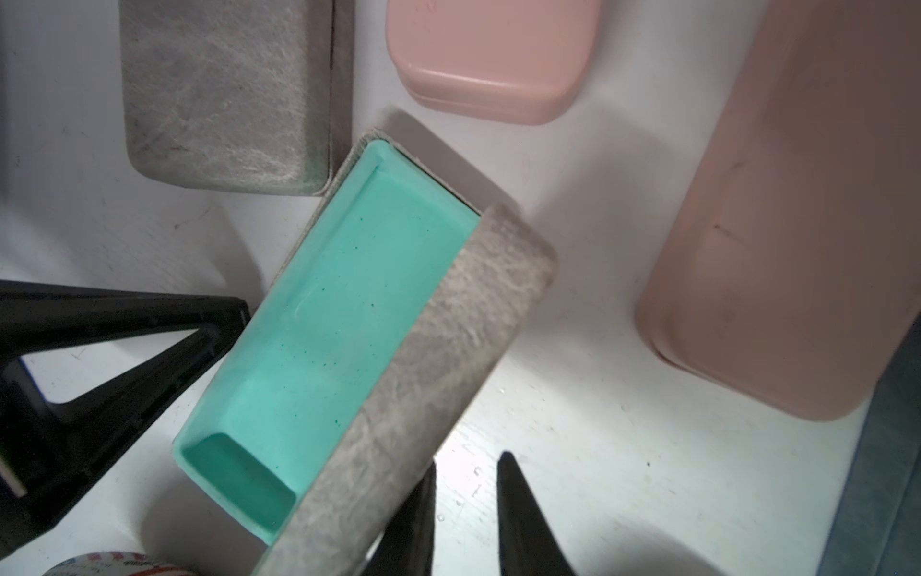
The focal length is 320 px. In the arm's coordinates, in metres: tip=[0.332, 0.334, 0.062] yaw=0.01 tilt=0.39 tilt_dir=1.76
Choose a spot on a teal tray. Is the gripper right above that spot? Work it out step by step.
Teal tray: at (338, 319)
Going straight down, the gripper lands at: (471, 397)
Gap right in the picture ≈ -0.057 m
Gap up in the picture ≈ 0.034 m
Picture right, in the arm's axes = (cos(yaw), sin(yaw)) = (cos(0.01), sin(0.01)) = (1.000, 0.010)
Picture up, in the arm's axes = (-sin(yaw), cos(yaw)) = (-0.010, 1.000)
Move = gap right × picture right + gap up × picture up = -0.057 × (1.000, 0.010) + 0.034 × (-0.010, 1.000) = (-0.057, 0.033) m
Target = tip + move = (0.332, 0.334) + (-0.057, 0.033) = (0.275, 0.367) m
Distance to move = √((-0.057)² + 0.033²) = 0.066 m
Lined up (within 0.02 m)? 0.066 ≥ 0.02, so no
